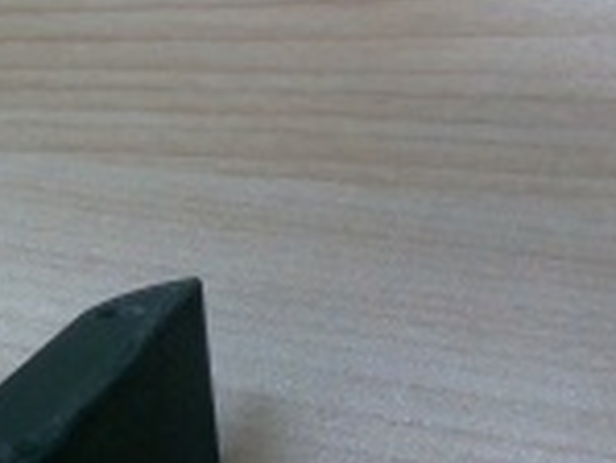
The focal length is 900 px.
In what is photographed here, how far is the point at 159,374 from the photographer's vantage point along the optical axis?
0.268 feet

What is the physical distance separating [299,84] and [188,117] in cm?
1.6

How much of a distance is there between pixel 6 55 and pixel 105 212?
3.5 centimetres

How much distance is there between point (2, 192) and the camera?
133 millimetres

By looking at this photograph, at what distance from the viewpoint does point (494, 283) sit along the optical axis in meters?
0.11

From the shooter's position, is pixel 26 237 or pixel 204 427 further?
pixel 26 237

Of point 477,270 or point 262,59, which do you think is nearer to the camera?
point 477,270

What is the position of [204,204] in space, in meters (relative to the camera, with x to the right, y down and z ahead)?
(-0.013, -0.003, 0.126)

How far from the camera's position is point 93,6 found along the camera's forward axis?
0.490 feet

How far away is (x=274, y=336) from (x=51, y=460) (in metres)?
0.05

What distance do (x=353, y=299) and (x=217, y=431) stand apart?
2.3cm

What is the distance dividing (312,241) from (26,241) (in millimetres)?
38

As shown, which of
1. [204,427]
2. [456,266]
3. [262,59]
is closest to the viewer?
[204,427]

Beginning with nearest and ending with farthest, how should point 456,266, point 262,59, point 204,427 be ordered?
point 204,427 < point 456,266 < point 262,59

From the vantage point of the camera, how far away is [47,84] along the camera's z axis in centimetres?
14.2

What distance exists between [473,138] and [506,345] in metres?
0.03

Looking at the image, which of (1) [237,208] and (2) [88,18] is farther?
(2) [88,18]

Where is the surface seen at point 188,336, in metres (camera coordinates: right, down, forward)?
(-0.011, 0.010, 0.087)

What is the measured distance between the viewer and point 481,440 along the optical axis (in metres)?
0.10

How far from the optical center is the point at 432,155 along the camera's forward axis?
124 mm

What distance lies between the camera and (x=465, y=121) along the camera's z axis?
0.13m

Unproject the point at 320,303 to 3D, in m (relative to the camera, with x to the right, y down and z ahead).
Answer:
(0.002, 0.009, 0.115)

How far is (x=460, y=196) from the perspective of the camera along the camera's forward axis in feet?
0.39
